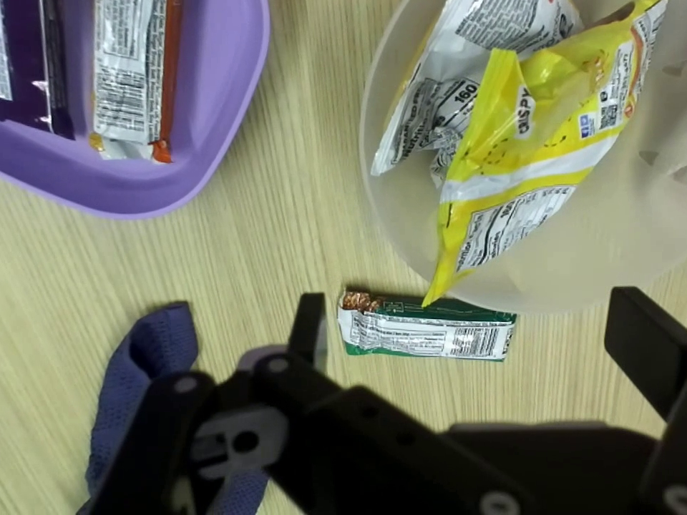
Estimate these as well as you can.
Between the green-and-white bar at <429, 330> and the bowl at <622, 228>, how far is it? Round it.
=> 14 cm.
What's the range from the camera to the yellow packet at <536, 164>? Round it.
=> 22 cm.
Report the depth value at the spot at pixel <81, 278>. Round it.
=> 37 cm.
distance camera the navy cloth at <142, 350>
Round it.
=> 38 cm.
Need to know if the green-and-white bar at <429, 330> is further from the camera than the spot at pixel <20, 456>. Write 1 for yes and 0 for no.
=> 0
